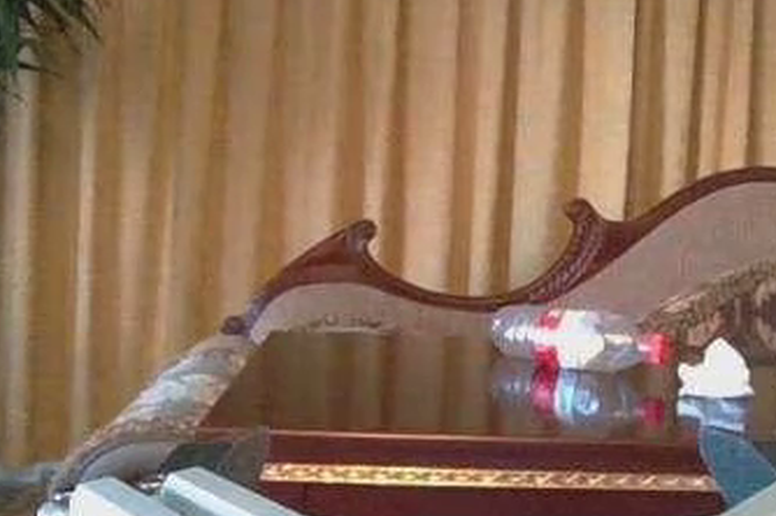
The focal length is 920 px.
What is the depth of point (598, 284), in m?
2.366
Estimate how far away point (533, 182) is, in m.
2.890
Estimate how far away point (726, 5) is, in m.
2.945
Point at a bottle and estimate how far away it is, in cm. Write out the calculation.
Pixel: (558, 338)
Edges: (490, 332), (669, 347)
Span in the image = √((669 − 490)² + (347 − 332)²) = 180 px
Real span ≈ 20.4 cm
Distance = focal length × real span / span in the image = 920 × 20.4 / 180 = 104.3 cm
